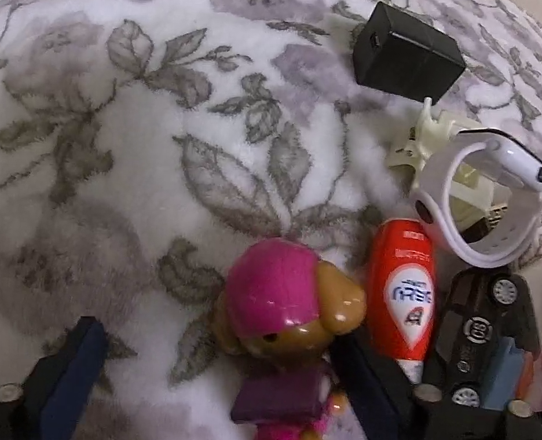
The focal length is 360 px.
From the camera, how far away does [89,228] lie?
123mm

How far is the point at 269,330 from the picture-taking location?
0.304 ft

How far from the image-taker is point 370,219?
148 mm

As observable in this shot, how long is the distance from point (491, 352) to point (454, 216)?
0.061 meters

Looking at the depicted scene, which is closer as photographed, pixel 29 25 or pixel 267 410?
pixel 267 410

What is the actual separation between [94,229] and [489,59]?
298 millimetres

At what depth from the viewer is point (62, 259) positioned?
0.116 metres

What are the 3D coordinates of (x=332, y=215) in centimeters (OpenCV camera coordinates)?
(2.5, -0.2, 14.4)

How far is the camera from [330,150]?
15.6 cm

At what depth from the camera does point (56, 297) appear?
11.0 cm

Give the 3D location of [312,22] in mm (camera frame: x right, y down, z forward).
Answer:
(30, -120, 193)

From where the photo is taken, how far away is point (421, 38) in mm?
149

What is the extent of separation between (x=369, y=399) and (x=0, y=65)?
0.757 feet

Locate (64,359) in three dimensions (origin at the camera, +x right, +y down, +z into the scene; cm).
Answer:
(-5.1, 3.6, 7.3)

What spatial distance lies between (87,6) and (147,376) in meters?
0.209

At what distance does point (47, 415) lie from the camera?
5.7 cm

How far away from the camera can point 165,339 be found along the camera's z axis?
114 mm

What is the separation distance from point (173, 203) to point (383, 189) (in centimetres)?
9.1

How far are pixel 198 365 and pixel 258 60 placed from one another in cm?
14.5

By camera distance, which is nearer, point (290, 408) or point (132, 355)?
point (290, 408)

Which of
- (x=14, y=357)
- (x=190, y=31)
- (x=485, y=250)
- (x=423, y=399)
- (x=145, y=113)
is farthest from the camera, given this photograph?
(x=190, y=31)

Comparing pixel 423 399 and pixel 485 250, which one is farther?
pixel 485 250

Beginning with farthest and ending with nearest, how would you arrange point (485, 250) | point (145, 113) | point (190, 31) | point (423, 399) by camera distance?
1. point (190, 31)
2. point (145, 113)
3. point (485, 250)
4. point (423, 399)
